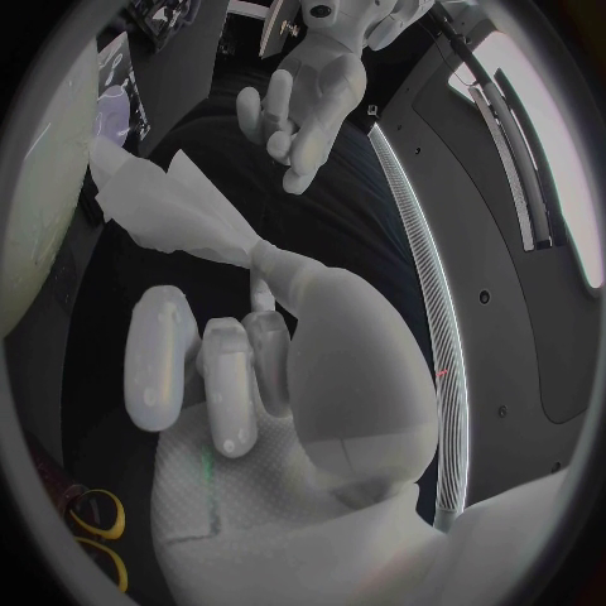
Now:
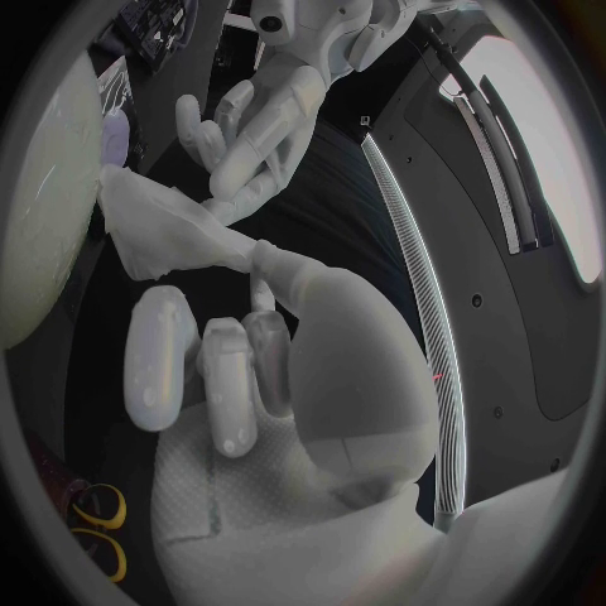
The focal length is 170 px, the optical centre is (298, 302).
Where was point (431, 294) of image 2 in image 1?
[438, 289]
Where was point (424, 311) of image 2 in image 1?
[431, 305]
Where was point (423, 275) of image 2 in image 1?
[431, 269]
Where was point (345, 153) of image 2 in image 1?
[352, 142]
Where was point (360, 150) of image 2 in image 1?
[367, 140]
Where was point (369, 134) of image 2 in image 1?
[376, 124]
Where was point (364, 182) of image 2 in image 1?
[371, 172]
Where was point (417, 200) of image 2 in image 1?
[425, 191]
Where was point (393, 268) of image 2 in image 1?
[400, 260]
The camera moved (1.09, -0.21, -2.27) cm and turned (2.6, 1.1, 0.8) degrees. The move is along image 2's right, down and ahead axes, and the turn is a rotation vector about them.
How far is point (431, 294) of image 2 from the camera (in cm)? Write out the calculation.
Match in image 1: (438, 289)
Lens distortion: too large to triangulate
Estimated depth: about 107.9 cm
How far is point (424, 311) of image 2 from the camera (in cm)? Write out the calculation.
Match in image 1: (431, 305)
Lens distortion: too large to triangulate
Estimated depth: about 110.6 cm
